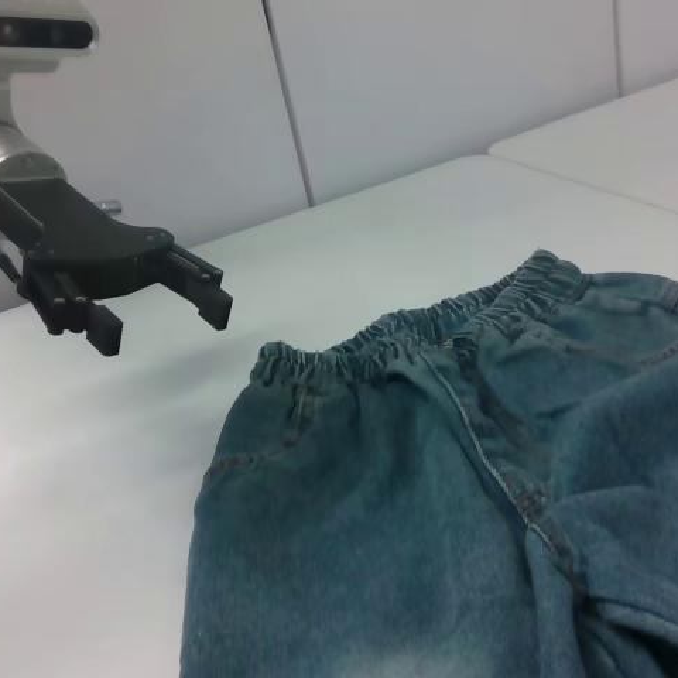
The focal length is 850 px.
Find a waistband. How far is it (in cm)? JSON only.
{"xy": [544, 281], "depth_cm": 55.8}
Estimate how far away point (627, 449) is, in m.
0.419
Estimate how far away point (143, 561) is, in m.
0.464
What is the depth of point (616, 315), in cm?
51.4
